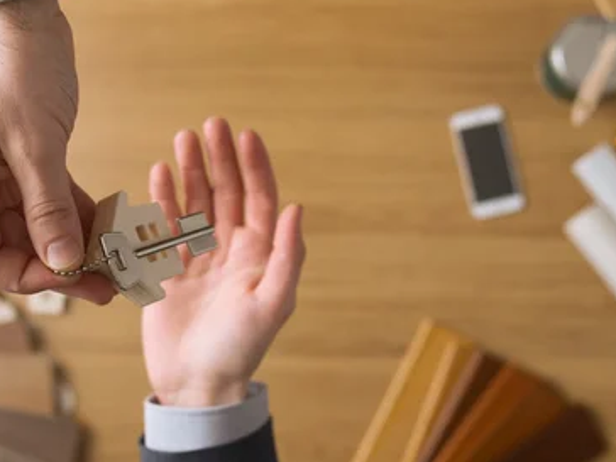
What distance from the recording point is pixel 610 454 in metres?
0.88

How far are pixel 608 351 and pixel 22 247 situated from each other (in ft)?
2.17

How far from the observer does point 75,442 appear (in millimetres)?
864

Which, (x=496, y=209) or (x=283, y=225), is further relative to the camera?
(x=496, y=209)

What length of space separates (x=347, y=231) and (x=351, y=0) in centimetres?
28

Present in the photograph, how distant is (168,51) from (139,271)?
45 cm

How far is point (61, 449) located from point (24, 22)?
1.69ft

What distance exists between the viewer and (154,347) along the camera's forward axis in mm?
693

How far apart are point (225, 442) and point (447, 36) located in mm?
554

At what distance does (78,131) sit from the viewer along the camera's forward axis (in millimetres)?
897

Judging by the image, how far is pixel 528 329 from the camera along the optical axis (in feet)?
2.93

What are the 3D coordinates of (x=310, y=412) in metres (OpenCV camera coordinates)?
(0.00, 0.21, 0.88)

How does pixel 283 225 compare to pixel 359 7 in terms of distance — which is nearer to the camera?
pixel 283 225

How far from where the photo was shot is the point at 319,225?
89cm

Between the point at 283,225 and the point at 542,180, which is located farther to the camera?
the point at 542,180

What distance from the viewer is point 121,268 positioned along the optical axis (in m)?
0.53

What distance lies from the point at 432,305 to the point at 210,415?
35 centimetres

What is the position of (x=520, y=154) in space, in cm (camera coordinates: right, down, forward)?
(25, -9, 91)

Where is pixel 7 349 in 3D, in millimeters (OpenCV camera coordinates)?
(-345, 136, 874)

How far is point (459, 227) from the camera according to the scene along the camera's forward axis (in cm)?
90

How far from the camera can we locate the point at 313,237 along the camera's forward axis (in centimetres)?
89
